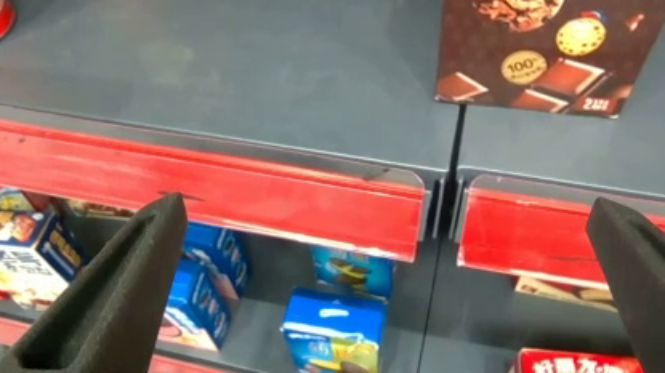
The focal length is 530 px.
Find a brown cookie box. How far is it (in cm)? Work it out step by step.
Position in the image: (558, 21)
Endpoints: (443, 14), (660, 30)
Size in pixels = √((660 − 443)² + (30 − 14)²) = 218 px
Real size ≈ 9.0 cm
Depth = focal length × real size ÷ size in pixels = 530 × 9.0 ÷ 218 = 21.9 cm
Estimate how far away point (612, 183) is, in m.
0.24
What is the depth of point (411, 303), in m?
0.67
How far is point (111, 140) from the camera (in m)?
0.28
